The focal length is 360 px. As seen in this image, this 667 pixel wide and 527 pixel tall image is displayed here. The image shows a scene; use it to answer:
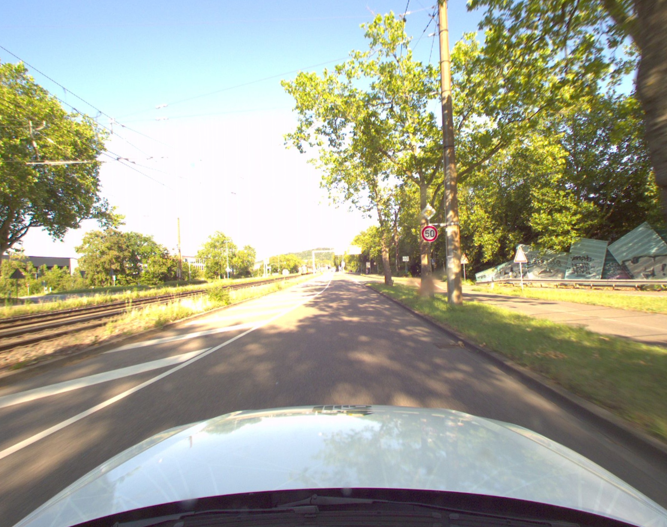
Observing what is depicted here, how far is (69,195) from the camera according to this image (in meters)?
32.9

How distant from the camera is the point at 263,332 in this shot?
9191 millimetres

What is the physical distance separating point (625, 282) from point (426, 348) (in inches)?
971

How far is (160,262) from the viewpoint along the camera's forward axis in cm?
7714

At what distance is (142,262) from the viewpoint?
76040 millimetres

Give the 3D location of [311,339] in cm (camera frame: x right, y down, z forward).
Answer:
(-47, 168, 808)

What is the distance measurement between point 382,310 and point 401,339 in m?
5.76

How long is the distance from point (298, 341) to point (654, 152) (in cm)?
639

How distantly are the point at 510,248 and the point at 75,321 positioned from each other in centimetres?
3770

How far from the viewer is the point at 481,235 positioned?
35.3 meters

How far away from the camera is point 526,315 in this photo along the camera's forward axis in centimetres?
1089

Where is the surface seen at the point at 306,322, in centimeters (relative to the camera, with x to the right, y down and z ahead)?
(-77, 172, 1064)

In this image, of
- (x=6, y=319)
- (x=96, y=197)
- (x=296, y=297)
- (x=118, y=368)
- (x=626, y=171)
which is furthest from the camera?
(x=96, y=197)

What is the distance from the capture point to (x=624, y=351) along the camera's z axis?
6.14 m

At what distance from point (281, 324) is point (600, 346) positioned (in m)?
7.45

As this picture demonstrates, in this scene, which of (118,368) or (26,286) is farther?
(26,286)

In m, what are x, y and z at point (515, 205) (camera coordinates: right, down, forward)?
(18.30, -5.67, 36.17)

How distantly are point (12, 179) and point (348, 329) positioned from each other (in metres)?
27.3

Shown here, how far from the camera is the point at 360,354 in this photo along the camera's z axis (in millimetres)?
6574

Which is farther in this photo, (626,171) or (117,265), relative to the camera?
(117,265)

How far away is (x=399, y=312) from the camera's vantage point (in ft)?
41.9

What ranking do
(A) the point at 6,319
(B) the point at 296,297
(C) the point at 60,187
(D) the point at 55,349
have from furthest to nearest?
(C) the point at 60,187
(B) the point at 296,297
(A) the point at 6,319
(D) the point at 55,349

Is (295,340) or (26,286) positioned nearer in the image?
(295,340)
